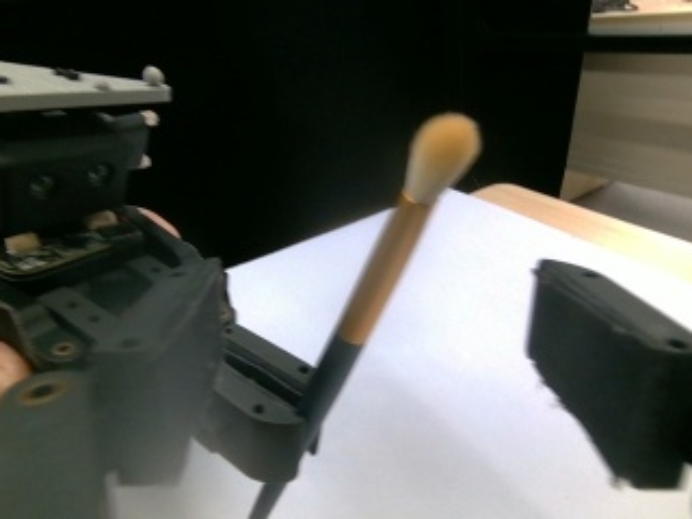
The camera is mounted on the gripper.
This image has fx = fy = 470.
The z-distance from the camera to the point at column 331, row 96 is 42.3 inches.
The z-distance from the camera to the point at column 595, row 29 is 45.5 inches.
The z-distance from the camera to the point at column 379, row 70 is 44.6 inches.
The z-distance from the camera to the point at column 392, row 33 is 44.4 inches.
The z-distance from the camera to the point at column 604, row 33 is 41.7 inches.
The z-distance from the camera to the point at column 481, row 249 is 18.7 inches.
